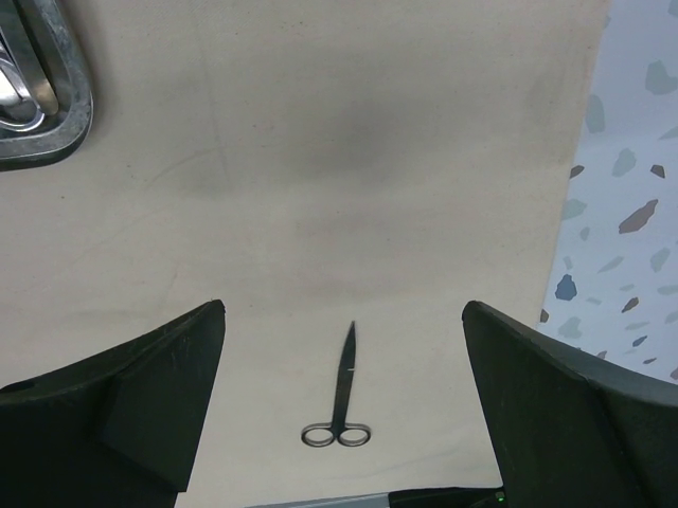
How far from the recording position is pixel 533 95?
0.170m

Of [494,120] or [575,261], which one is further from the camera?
[575,261]

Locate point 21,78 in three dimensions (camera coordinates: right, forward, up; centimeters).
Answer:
(-11.8, 15.0, 6.6)

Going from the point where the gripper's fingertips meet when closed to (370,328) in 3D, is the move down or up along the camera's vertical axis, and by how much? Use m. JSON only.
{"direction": "down", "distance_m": 0.022}

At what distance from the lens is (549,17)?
0.500 feet

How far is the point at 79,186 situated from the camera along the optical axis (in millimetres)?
180

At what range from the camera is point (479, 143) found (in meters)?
0.181

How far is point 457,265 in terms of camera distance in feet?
0.728

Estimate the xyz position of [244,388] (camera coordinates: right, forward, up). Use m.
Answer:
(-0.068, 0.273, -0.084)

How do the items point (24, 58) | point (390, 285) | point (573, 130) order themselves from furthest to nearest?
point (390, 285)
point (573, 130)
point (24, 58)

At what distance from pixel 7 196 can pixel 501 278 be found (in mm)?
243

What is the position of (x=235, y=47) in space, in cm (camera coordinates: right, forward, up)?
(-4.1, 15.2, 7.8)

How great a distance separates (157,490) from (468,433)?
0.282 metres

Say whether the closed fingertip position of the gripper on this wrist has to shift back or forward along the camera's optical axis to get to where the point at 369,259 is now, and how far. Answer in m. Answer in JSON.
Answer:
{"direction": "forward", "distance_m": 0.066}

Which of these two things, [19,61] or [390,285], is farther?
[390,285]

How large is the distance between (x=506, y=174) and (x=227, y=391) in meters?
0.214

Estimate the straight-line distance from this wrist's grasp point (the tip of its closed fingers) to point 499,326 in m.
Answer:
0.055

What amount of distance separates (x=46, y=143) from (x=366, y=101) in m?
0.129

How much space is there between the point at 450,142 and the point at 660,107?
0.305ft

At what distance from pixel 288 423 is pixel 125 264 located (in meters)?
0.165

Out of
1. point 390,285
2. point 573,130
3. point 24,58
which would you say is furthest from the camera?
point 390,285

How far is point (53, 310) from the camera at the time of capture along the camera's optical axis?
22.2 cm

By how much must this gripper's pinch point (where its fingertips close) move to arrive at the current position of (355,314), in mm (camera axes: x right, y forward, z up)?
(6, 90, -13)

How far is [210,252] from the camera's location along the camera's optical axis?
0.206m

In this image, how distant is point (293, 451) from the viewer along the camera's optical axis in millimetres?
325

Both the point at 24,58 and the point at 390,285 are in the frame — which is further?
the point at 390,285

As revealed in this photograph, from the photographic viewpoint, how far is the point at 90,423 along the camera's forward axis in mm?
72
